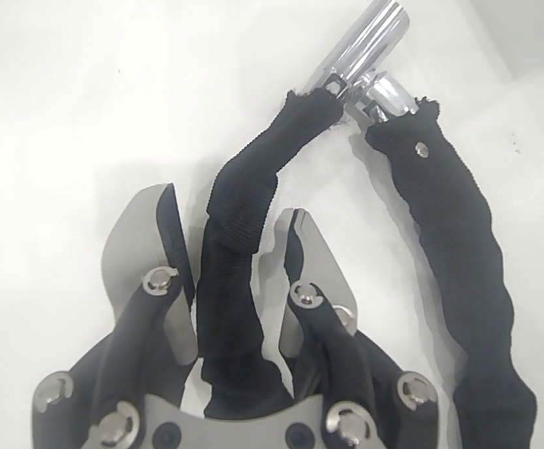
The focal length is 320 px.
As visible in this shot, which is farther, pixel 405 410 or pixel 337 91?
pixel 337 91

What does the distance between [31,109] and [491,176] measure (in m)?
0.202

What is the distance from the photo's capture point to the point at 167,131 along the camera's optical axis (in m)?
0.130

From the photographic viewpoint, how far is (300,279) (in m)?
0.097

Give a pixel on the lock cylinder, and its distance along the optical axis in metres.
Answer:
[367,46], 0.117 metres

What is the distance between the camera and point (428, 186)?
0.122 m

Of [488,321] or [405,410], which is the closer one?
[405,410]

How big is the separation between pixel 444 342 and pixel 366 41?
0.425ft

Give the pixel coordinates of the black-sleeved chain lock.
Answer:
[461,243]

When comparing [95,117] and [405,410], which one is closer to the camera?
[405,410]

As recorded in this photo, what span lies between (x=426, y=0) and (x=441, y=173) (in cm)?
7.5

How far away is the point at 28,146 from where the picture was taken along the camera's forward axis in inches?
4.94

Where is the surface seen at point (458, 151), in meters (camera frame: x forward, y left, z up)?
(0.138, -0.078, 0.031)

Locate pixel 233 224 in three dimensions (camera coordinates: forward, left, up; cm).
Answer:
(11.2, 1.4, 0.0)

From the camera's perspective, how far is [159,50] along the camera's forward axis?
126 millimetres

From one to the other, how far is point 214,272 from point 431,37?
13.0 cm

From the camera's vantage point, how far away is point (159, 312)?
0.263 feet

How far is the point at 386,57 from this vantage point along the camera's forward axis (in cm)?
13.3

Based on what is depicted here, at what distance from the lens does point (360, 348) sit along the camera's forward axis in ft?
0.258
